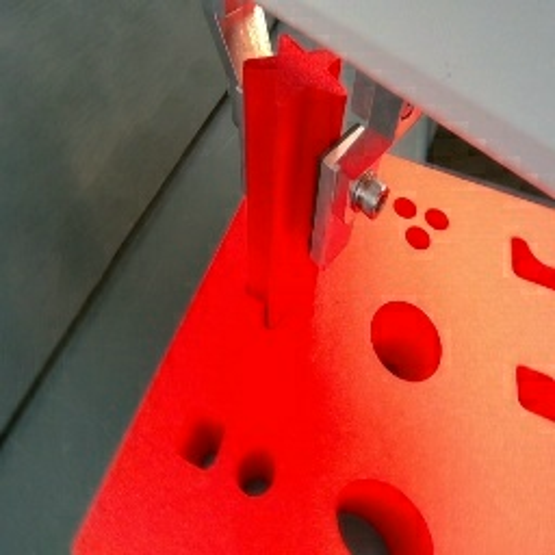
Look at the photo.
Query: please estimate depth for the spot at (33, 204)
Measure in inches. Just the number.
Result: 8.6
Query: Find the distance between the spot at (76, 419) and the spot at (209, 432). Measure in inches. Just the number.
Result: 3.8
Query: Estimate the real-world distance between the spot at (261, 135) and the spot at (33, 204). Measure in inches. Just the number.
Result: 7.0
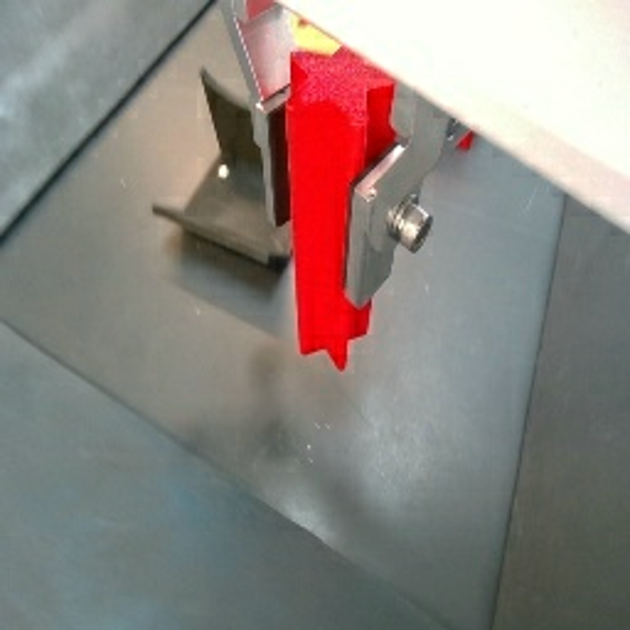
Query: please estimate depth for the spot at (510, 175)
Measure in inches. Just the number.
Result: 14.1
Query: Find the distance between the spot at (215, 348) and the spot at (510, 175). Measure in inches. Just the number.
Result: 11.6
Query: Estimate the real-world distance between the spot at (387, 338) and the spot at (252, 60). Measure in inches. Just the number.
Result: 8.4
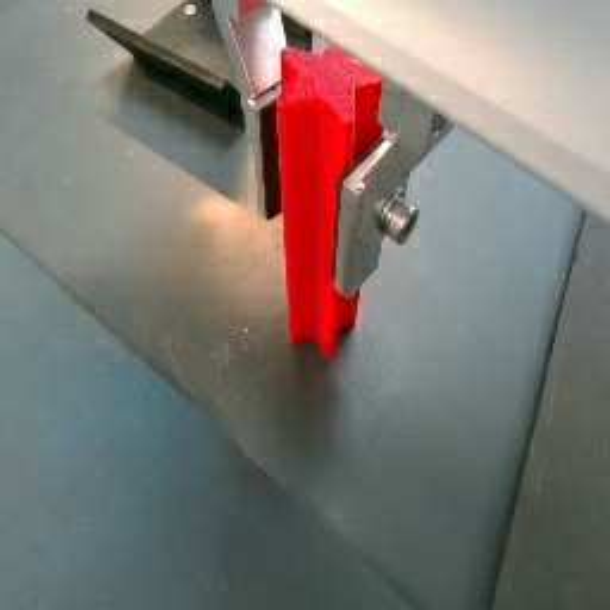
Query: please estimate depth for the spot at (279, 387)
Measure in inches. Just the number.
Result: 7.0
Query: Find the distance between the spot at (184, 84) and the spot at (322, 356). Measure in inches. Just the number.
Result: 7.7
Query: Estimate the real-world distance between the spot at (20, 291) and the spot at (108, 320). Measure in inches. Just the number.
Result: 1.6
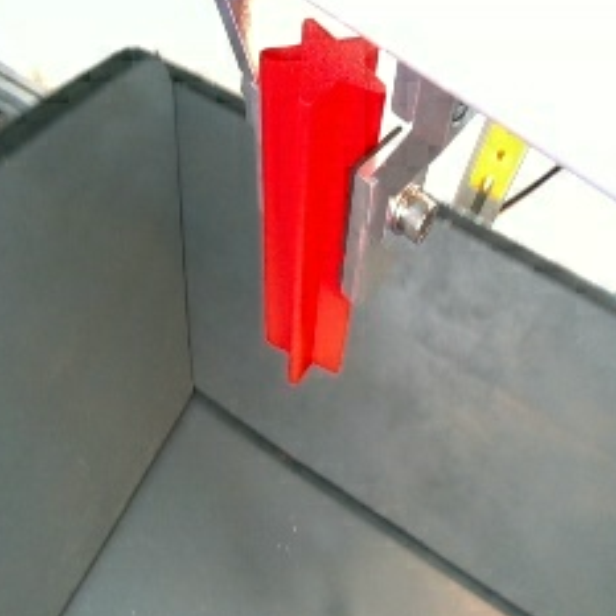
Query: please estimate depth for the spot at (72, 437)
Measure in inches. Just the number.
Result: 12.0
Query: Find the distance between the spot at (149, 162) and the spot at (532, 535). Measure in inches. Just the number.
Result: 16.1
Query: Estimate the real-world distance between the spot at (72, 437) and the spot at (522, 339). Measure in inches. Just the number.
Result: 14.2
